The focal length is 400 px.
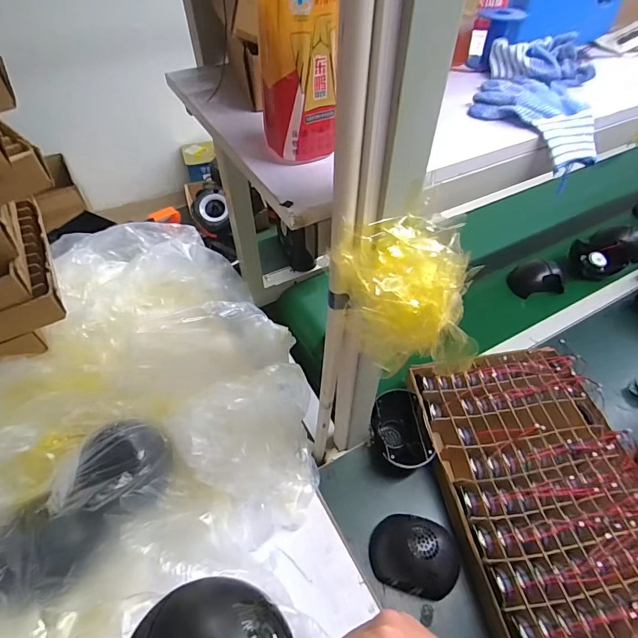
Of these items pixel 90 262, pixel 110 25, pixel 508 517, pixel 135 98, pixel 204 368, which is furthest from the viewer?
pixel 135 98

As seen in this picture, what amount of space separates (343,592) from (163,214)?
961mm

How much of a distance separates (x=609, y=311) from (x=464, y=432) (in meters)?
0.54

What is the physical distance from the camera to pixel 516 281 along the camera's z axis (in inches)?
38.90

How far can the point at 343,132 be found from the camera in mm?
272

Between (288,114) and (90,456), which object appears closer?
(288,114)

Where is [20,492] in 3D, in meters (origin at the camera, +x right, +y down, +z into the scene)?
(-0.417, 0.243, 0.554)

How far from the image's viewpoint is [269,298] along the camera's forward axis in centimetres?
101.0

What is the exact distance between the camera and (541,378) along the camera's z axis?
76.0 centimetres

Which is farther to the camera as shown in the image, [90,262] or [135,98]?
[135,98]

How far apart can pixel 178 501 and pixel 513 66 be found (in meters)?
0.76

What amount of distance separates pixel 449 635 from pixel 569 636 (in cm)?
15.4

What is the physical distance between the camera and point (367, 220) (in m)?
0.33

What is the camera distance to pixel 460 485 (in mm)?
632

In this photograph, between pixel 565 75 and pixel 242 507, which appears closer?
pixel 565 75

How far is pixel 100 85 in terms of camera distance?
2.24 meters

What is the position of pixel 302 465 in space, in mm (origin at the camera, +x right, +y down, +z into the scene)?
(-28, 241, 652)

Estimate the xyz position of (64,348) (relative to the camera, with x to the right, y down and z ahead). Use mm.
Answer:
(-423, 49, 658)

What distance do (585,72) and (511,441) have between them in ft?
1.82

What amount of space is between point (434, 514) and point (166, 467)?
1.450ft

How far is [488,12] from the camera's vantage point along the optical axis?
54.8 cm

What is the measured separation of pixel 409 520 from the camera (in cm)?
59.6

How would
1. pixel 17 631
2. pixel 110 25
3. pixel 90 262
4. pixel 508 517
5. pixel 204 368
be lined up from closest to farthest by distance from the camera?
1. pixel 17 631
2. pixel 508 517
3. pixel 204 368
4. pixel 90 262
5. pixel 110 25
